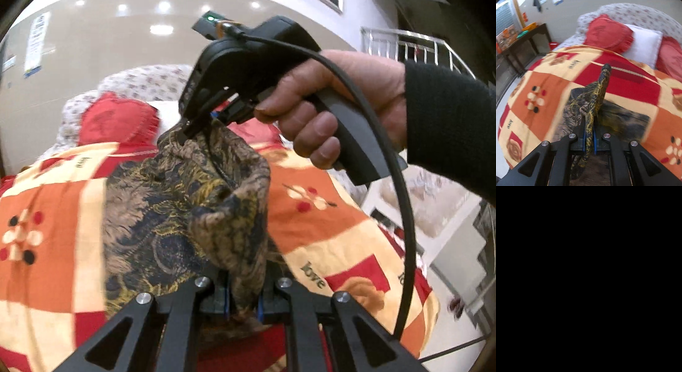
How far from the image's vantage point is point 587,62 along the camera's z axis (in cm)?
37.2

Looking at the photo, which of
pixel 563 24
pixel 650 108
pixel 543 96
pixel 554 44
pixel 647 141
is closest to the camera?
pixel 647 141

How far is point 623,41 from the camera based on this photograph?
452 mm

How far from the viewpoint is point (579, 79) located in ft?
1.062

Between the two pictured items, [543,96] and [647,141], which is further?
[543,96]

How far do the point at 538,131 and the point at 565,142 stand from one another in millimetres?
296

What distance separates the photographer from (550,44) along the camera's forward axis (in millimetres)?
1414

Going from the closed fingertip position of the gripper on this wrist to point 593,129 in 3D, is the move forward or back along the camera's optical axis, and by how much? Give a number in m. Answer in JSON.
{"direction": "back", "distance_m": 0.041}

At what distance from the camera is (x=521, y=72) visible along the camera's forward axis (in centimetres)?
162.6

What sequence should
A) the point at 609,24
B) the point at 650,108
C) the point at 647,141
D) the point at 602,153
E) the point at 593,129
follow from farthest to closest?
the point at 609,24 > the point at 650,108 > the point at 647,141 > the point at 593,129 > the point at 602,153

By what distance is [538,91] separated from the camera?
1.176 feet

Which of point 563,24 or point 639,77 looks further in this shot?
point 563,24

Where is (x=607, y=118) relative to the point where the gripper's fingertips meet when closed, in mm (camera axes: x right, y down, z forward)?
(44, 24, 84)

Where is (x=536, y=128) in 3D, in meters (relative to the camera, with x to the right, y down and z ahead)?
(-0.213, 0.141, 0.286)

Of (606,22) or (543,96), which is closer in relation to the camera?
(543,96)

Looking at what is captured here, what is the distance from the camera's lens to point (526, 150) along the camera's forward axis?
0.233m

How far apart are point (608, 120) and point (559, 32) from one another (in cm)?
166.0

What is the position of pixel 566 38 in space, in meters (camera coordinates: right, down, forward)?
(-0.400, -0.968, 1.297)

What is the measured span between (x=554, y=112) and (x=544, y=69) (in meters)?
0.254

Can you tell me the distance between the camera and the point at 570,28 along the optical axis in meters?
1.092

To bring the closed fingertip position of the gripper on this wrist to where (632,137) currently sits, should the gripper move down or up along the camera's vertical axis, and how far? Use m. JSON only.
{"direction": "down", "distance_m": 0.068}

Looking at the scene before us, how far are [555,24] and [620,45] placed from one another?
1369 mm

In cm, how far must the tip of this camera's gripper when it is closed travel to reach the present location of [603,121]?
9.8

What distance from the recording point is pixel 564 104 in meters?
0.298

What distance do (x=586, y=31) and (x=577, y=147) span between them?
91.5cm

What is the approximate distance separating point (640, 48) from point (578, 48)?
0.405 m

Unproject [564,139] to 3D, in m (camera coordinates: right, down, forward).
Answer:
(-0.022, 0.042, 0.069)
